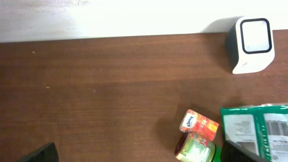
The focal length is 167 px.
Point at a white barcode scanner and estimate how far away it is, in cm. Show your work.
Location: (249, 43)
Opposite edges: (246, 17), (252, 72)
Size in the image = √((252 − 246)² + (72 − 17)²) = 55 px
Physical size ≈ 14.2 cm
Depth = focal length × physical size / size in the image = 167 × 14.2 / 55 = 43.1 cm
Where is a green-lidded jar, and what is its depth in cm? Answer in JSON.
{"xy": [198, 155], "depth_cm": 32.2}
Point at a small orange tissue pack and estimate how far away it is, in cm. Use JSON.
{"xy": [200, 125], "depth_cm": 34.5}
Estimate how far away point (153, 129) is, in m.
0.402
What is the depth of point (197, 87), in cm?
43.9
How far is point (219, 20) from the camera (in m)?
0.453
